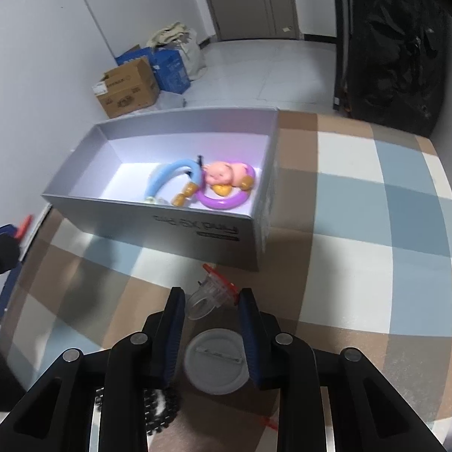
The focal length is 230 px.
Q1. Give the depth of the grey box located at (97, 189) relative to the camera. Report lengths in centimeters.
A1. It's roughly 21.9 centimeters from the lens.

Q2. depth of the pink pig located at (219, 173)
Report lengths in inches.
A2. Approximately 6.8 inches.

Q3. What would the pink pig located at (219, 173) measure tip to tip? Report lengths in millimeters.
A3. Maybe 33 millimeters.

